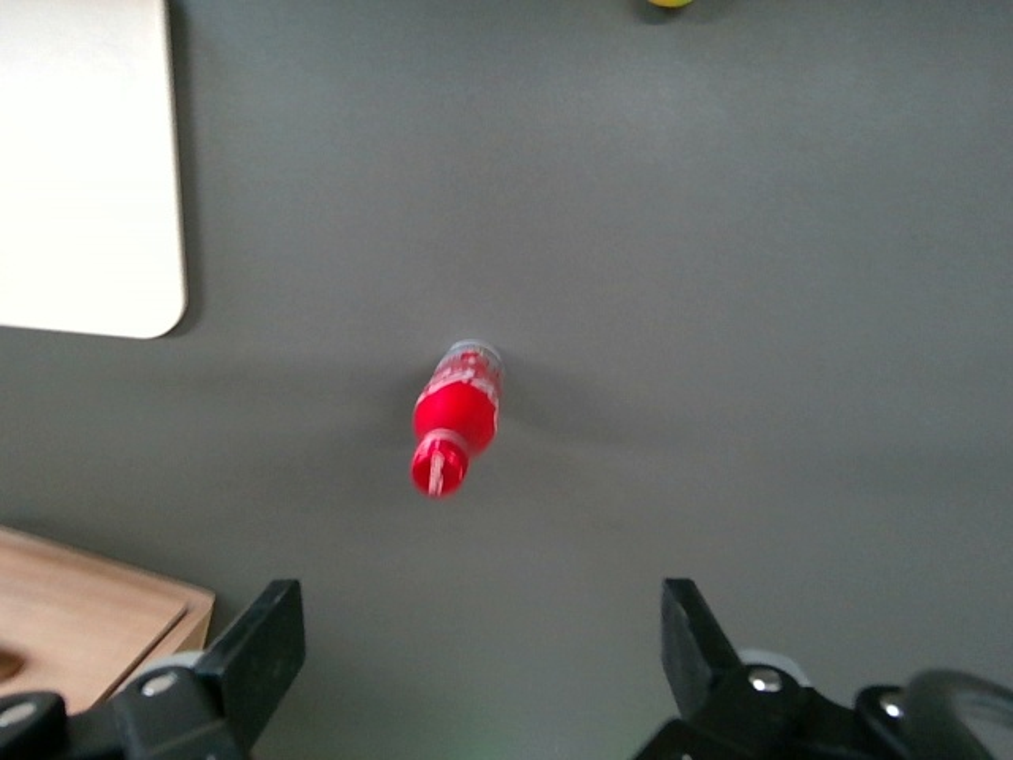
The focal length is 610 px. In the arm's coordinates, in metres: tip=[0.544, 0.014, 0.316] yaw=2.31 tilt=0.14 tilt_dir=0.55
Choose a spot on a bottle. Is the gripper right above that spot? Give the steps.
Bottle: pixel (455, 418)
Going straight down, the gripper lands at: (513, 341)
Error right in the image ≈ -0.026 m
Error up in the image ≈ -0.013 m
Image right, in the arm's axes = (cos(yaw), sin(yaw)) = (cos(2.31), sin(2.31)) = (-0.674, 0.739)
Image up, in the arm's axes = (-sin(yaw), cos(yaw)) = (-0.739, -0.674)
Move = error right · image right + error up · image up = -0.026 · (-0.674, 0.739) + (-0.013) · (-0.739, -0.674) = (0.027, -0.010) m
Target = tip + move = (0.544, 0.014) + (0.027, -0.010) = (0.571, 0.004) m
Distance to move = √(0.027² + (-0.010)²) = 0.029 m
Lined up (within 0.02 m)? 0.029 ≥ 0.02, so no
